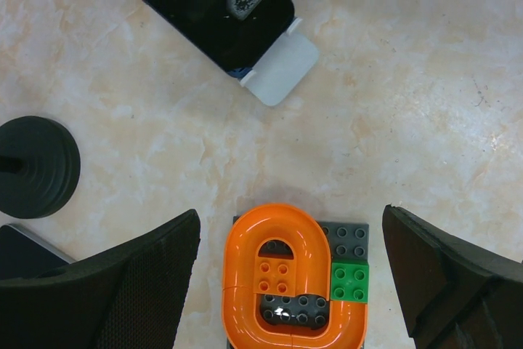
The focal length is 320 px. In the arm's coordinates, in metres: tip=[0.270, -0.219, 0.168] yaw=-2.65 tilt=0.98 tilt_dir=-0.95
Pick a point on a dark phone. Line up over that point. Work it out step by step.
Dark phone: at (232, 28)
Going straight down, the gripper lands at: (324, 210)
Error right in the picture ≈ -0.052 m
Error up in the picture ≈ 0.125 m
Picture right, in the arm's axes = (cos(yaw), sin(yaw)) = (cos(-2.65), sin(-2.65)) = (-0.882, -0.472)
Picture up, in the arm's axes = (-sin(yaw), cos(yaw)) = (0.472, -0.882)
Move = error right · picture right + error up · picture up = -0.052 · (-0.882, -0.472) + 0.125 · (0.472, -0.882) = (0.105, -0.086) m
Goal = tip + move = (0.270, -0.219) + (0.105, -0.086) = (0.375, -0.305) m
Distance to move = √(0.105² + (-0.086)²) = 0.136 m
Lined up before the move (within 0.02 m)? 0.136 ≥ 0.02, so no
